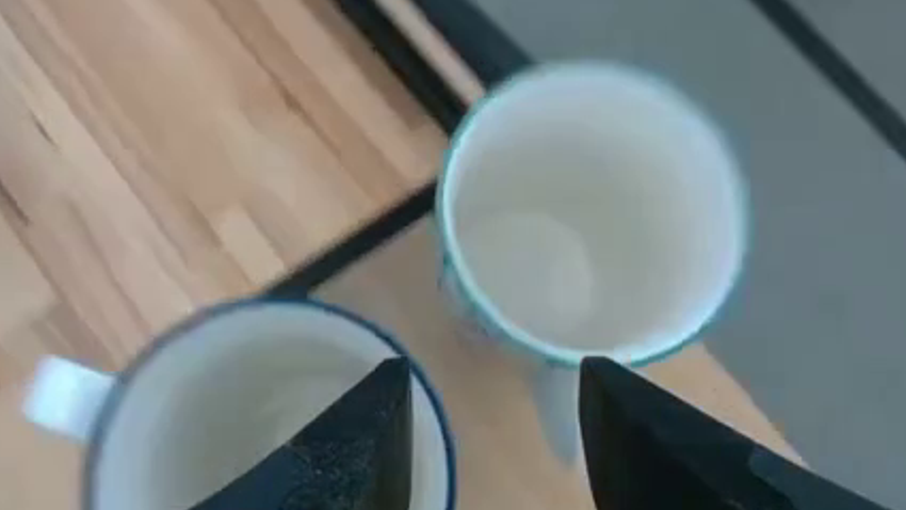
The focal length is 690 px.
(1) Planning a pinch grasp on the cup at x=583, y=267: how wide is it (cm)? No need to be exact.
Solution: 8 cm
